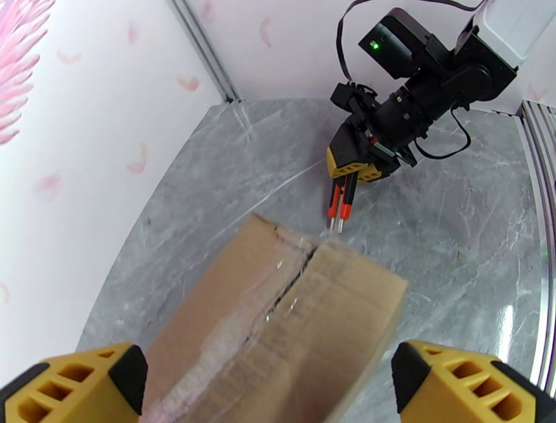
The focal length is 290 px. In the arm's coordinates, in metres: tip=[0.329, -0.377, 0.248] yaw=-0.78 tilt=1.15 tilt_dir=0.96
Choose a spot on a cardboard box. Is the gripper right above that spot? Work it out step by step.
Cardboard box: pixel (292, 313)
Going straight down, the gripper lands at: (318, 376)
Gap right in the image: about -0.014 m
Gap up in the image: about 0.040 m
Image right, in the arm's axes = (cos(yaw), sin(yaw)) = (cos(-0.78), sin(-0.78)) = (0.711, -0.703)
Image up, in the arm's axes = (-sin(yaw), cos(yaw)) = (0.703, 0.711)
Move = gap right * image right + gap up * image up = -0.014 * (0.711, -0.703) + 0.040 * (0.703, 0.711) = (0.018, 0.038) m
Goal = tip + move = (0.329, -0.377) + (0.018, 0.038) = (0.347, -0.339) m
Length of the move = sqrt(0.018^2 + 0.038^2) = 0.042 m
Lined up (within 0.02 m)? 0.042 >= 0.02, so no
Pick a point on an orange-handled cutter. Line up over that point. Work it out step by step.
Orange-handled cutter: pixel (340, 202)
Going straight down, the gripper lands at: (318, 376)
Gap right in the image: about 0.019 m
Gap up in the image: about 0.224 m
Image right, in the arm's axes = (cos(yaw), sin(yaw)) = (cos(-0.78), sin(-0.78)) = (0.711, -0.703)
Image up, in the arm's axes = (-sin(yaw), cos(yaw)) = (0.703, 0.711)
Move = gap right * image right + gap up * image up = 0.019 * (0.711, -0.703) + 0.224 * (0.703, 0.711) = (0.171, 0.146) m
Goal = tip + move = (0.329, -0.377) + (0.171, 0.146) = (0.500, -0.231) m
Length of the move = sqrt(0.171^2 + 0.146^2) = 0.225 m
Lined up already (within 0.02 m)? 0.225 >= 0.02, so no
